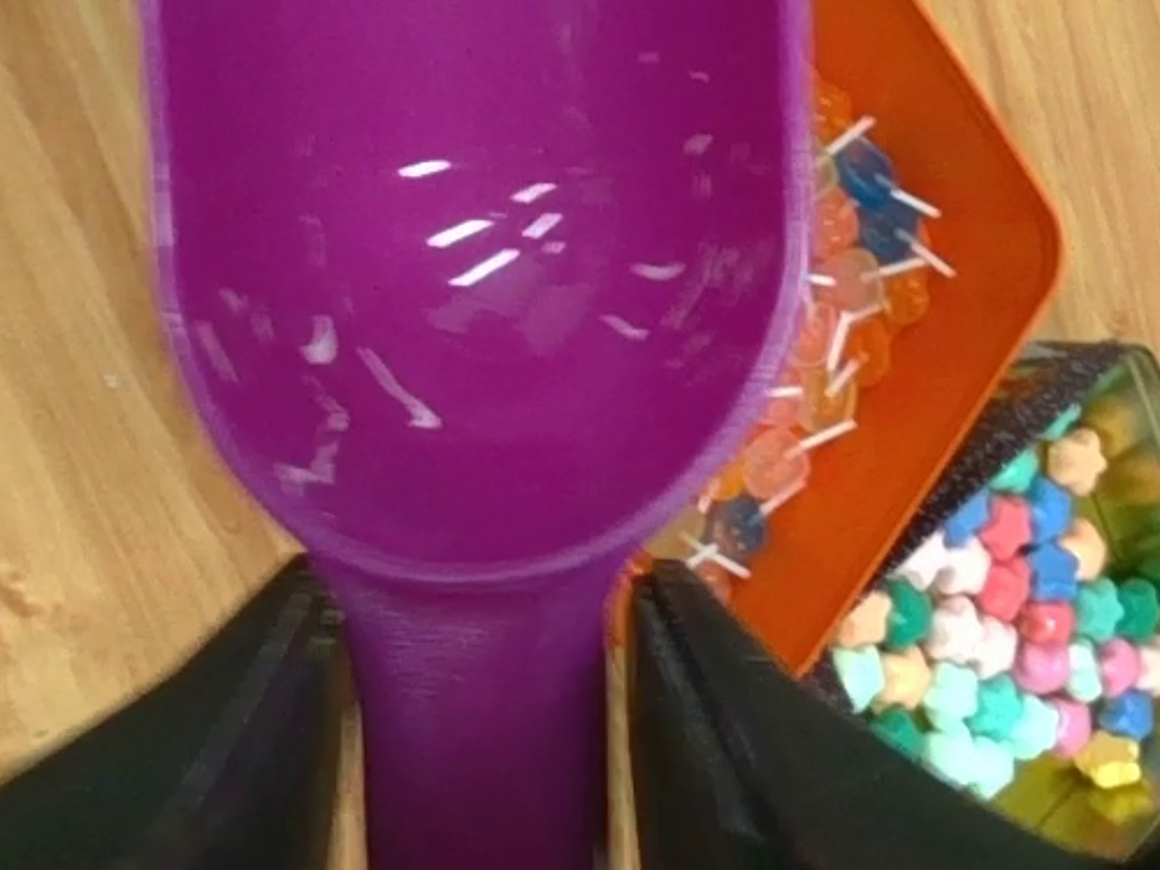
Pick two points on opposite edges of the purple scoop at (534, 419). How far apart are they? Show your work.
Real span ≈ 4.7 cm
Edge pixels: (205, 424), (757, 417)
Span in the image = sqrt((757 - 205)^2 + (424 - 417)^2) = 552 px
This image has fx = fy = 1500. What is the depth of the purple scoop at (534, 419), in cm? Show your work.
Distance = focal length * real span / span in the image = 1500 * 4.7 / 552 = 12.8 cm
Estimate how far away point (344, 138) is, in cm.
12.7
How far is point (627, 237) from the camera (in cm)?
12.6
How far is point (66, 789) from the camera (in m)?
0.088
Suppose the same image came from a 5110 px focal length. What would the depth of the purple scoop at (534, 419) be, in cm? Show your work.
Distance = focal length * real span / span in the image = 5110 * 4.7 / 552 = 43.5 cm
